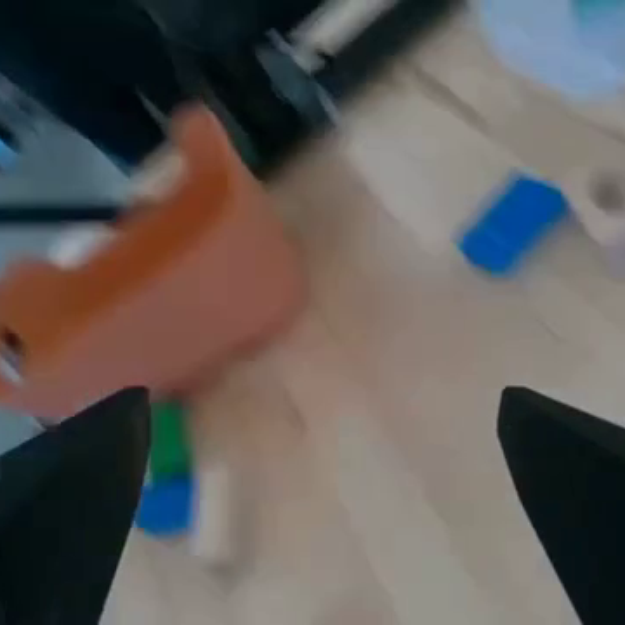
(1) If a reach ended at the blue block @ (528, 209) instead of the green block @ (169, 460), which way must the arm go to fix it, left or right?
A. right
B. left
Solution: B. left
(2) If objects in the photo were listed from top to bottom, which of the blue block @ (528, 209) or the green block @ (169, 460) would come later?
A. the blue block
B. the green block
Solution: B. the green block
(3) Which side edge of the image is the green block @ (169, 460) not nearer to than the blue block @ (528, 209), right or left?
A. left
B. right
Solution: B. right
